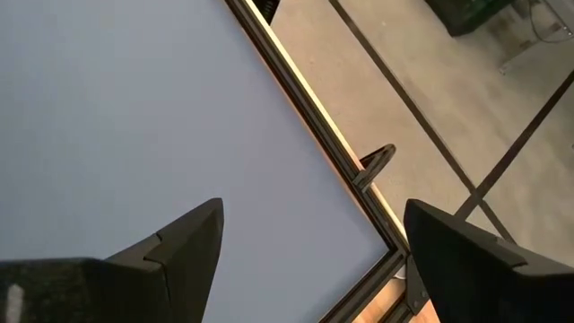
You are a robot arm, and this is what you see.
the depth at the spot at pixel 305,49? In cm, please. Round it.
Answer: Maybe 161cm.
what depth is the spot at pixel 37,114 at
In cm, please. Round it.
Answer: It's about 31cm away.
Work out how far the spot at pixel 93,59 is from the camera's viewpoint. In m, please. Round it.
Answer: The depth is 0.35m.
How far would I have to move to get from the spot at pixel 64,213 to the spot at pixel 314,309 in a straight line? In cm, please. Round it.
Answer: About 29cm, straight-line.
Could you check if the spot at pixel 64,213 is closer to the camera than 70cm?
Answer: Yes
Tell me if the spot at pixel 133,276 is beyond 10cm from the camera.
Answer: No
